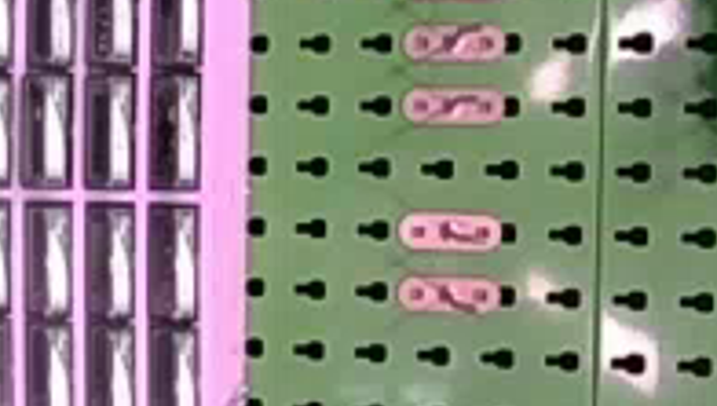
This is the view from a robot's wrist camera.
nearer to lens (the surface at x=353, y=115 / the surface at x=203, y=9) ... The surface at x=203, y=9.
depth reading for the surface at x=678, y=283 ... 642 mm.
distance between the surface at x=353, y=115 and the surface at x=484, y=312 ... 188 mm.
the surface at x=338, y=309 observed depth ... 645 mm.
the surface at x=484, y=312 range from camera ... 643 mm.
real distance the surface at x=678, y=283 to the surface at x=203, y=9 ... 417 mm.
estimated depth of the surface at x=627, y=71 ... 638 mm.
